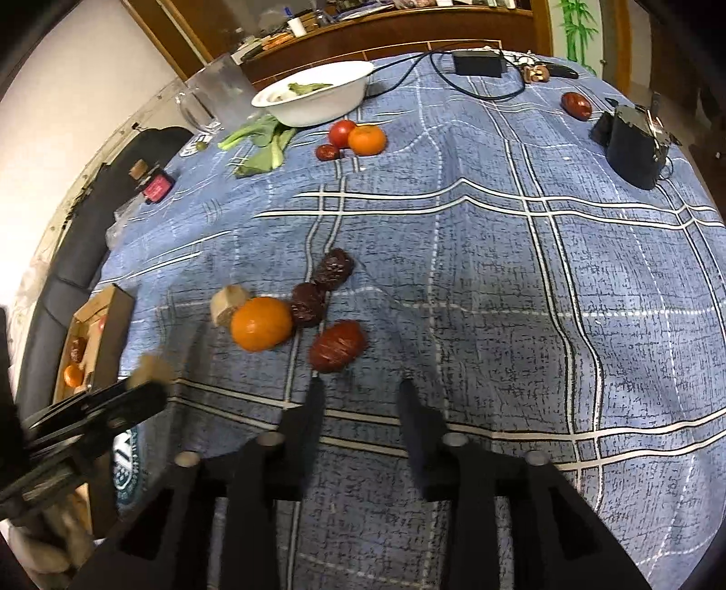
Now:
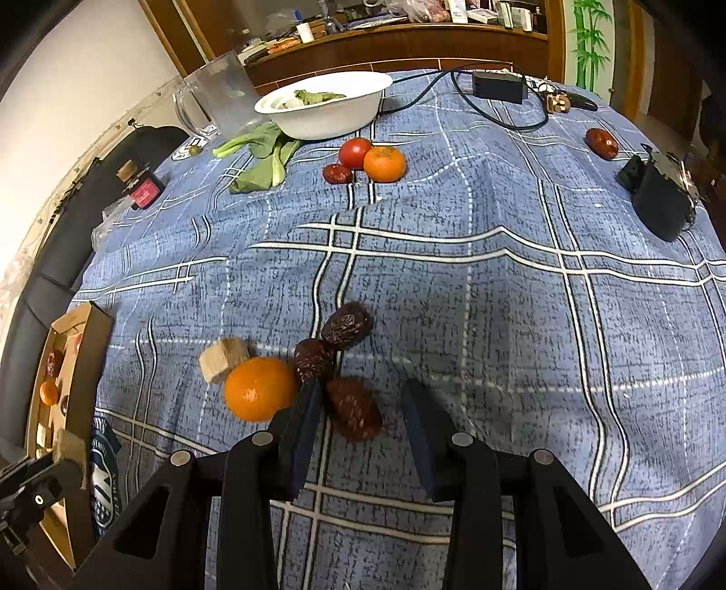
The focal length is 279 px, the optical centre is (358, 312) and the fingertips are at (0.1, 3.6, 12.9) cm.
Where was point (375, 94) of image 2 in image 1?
[359, 80]
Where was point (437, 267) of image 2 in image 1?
[409, 218]
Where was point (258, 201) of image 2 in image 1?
[260, 181]
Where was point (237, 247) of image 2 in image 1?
[243, 220]
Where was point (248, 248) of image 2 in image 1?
[253, 218]
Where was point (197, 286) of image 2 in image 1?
[210, 254]
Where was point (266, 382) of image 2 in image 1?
[265, 314]
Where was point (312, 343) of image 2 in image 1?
[306, 287]
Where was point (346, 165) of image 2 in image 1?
[335, 145]
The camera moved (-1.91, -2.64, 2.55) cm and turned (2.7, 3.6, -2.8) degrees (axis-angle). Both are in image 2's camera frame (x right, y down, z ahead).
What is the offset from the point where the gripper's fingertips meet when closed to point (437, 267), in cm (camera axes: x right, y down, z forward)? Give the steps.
In image 1: (409, 218)
Lens distortion: small
Without the rotation = (409, 218) rotated by (-2.7, -3.6, 2.8) degrees = (395, 235)
Parallax in x = 395 − 437 = -42 px
Pixels from centre = 395 − 358 = 37 px
Depth = (focal length × move right − pixels from centre × move ahead) ÷ parallax = (279 × (-1.91) − 37 × 2.55) ÷ (-42) = (-532.89 − 94.35) ÷ (-42) = -627.24 ÷ (-42) = 14.9 cm
Right of the camera ≈ 4.4 cm
Down from the camera ≈ -2.5 cm
From the fingertips = (right, down, depth) − fingertips = (4.4, -2.5, 14.9) − (0.1, 3.6, 12.9) = (4.3, -6.1, 2.0) cm
If I closed now, would that point be between the fingertips? no
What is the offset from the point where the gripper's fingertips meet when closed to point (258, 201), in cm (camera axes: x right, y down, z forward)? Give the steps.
In image 1: (260, 181)
Lens distortion: too large to triangulate
Depth by eye ≈ 21.3 cm
Right of the camera ≈ -8.5 cm
Down from the camera ≈ -9.4 cm
From the fingertips = (right, down, depth) − fingertips = (-8.5, -9.4, 21.3) − (0.1, 3.6, 12.9) = (-8.6, -13.0, 8.4) cm
If I closed now, would that point be between the fingertips? no
